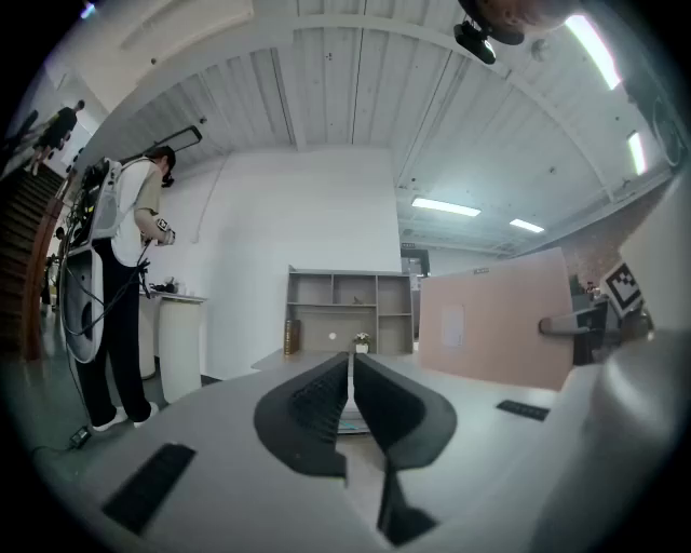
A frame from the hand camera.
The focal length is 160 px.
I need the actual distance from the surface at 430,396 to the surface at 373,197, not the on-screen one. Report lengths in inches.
64.1 in.
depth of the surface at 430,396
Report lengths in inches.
2.0 in.
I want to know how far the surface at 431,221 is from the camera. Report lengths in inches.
121.8 in.
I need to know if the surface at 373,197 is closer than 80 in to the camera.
Yes.
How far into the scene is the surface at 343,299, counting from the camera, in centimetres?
121.4 cm.
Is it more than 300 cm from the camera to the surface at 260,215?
No.
